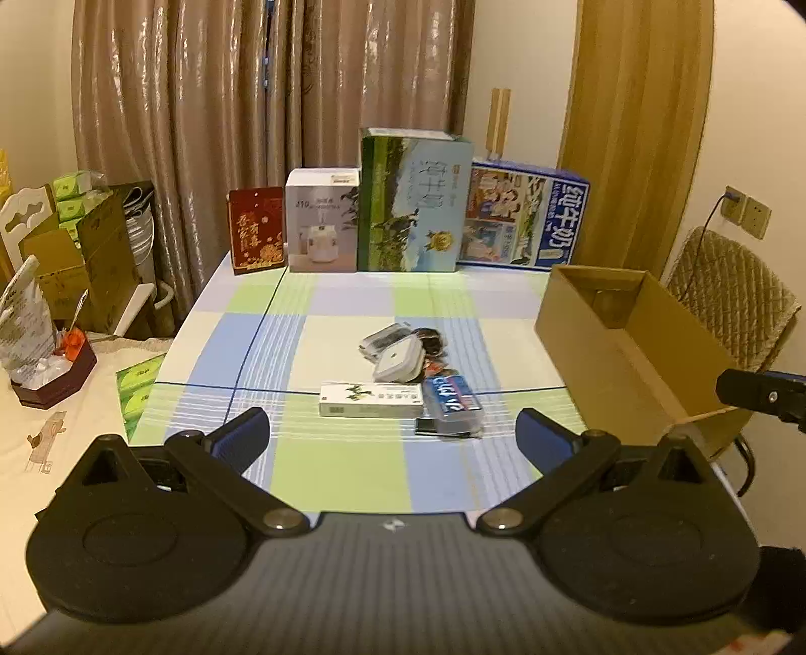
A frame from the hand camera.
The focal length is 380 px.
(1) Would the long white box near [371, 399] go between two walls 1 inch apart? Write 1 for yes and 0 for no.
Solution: 0
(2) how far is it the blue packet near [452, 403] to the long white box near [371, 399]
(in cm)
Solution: Around 9.8 centimeters
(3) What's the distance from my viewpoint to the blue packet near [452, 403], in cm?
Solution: Around 42.9 centimeters
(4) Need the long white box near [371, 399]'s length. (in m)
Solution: Around 0.127 meters
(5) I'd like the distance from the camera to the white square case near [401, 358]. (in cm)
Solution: Around 47.3 centimeters
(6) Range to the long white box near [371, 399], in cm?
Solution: Around 44.8 centimeters
